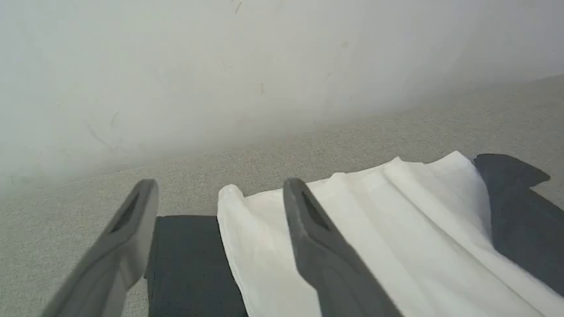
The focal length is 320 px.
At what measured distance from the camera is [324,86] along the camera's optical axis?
51.8 centimetres

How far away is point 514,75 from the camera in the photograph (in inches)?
24.37

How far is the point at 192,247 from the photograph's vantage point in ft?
0.94

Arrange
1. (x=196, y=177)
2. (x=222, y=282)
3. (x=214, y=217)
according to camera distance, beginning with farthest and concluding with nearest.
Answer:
(x=196, y=177)
(x=214, y=217)
(x=222, y=282)

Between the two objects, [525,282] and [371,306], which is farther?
[525,282]

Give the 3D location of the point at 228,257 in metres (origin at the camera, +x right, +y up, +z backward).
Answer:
(-0.048, -0.088, -0.285)

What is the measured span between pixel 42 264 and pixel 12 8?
28.1cm

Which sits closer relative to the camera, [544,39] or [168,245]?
[168,245]

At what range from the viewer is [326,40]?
45.4cm

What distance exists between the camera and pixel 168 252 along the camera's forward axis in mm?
280

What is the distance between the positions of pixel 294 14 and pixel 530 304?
0.37 metres

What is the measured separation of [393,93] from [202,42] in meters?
0.34

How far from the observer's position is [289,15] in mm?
411

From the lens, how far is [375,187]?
35.3 centimetres

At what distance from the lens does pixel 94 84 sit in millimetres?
400

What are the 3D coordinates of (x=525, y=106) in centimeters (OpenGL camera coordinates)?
(33.0, 7.1, -47.9)

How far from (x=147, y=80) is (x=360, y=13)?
302 millimetres

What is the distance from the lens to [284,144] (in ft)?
1.33

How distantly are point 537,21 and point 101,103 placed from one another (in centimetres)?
67.7

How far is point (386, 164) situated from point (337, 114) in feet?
0.69

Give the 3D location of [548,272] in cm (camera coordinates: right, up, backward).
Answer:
(21.1, -9.1, -28.5)

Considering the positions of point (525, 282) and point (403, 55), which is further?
point (403, 55)

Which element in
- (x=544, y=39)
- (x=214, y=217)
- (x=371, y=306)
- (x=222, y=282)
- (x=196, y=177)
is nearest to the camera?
(x=371, y=306)
